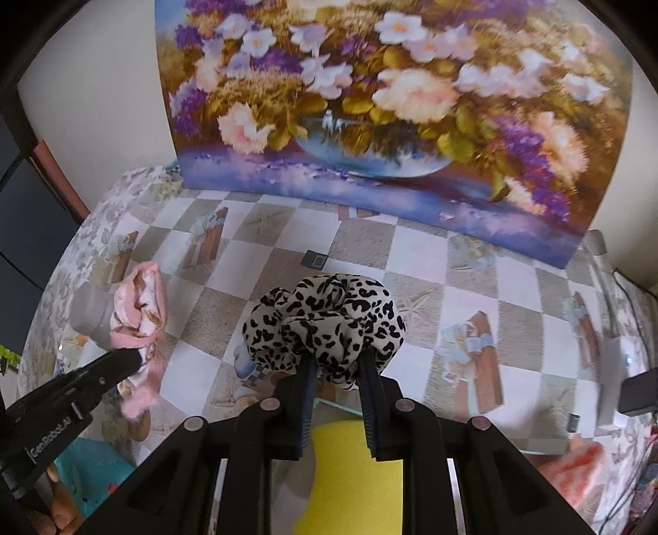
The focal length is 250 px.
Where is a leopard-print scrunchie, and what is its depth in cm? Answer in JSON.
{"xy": [325, 325], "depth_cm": 11.0}
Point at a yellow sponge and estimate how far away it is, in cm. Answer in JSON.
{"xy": [350, 478], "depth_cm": 12.9}
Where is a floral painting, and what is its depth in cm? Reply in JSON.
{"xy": [370, 103], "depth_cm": 19.4}
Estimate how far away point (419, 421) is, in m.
0.069
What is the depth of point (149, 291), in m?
0.130
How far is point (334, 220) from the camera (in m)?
0.285
